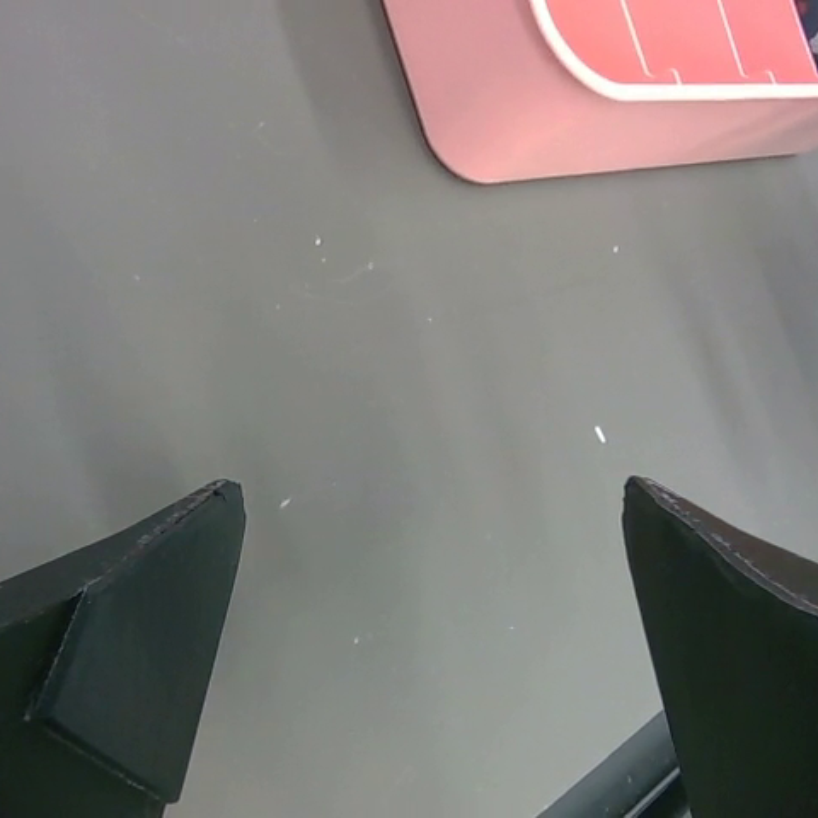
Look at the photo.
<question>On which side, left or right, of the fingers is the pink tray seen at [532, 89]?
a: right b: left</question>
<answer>a</answer>
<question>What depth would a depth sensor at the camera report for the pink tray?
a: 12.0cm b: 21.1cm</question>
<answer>b</answer>
